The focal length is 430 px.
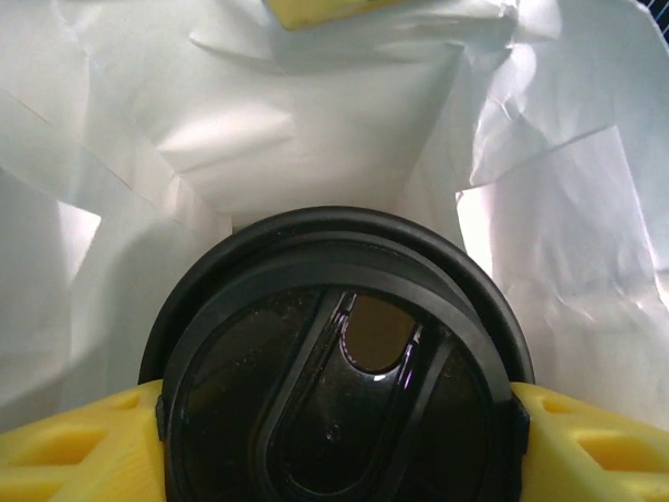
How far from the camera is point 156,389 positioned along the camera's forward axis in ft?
0.280

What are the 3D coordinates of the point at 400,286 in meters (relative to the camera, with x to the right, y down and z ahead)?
(0.012, 0.007, 0.079)

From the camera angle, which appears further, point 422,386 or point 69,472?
point 422,386

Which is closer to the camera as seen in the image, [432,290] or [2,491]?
[2,491]

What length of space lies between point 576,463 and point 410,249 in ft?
0.158

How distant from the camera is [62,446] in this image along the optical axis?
7.1 centimetres

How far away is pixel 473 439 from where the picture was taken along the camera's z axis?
8.2 cm

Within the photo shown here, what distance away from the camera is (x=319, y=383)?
0.277 ft

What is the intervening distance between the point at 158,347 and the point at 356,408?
0.044 m

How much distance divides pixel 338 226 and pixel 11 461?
0.067m

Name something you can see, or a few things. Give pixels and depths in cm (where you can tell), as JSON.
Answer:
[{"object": "takeout coffee", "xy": [335, 408], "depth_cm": 8.5}, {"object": "paper bag", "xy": [312, 143]}]

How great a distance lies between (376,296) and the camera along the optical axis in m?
0.081

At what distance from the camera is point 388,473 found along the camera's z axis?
8.3cm

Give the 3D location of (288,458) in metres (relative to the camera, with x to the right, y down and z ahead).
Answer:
(-0.009, 0.041, 0.084)

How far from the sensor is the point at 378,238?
0.092 metres

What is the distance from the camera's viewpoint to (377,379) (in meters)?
0.085
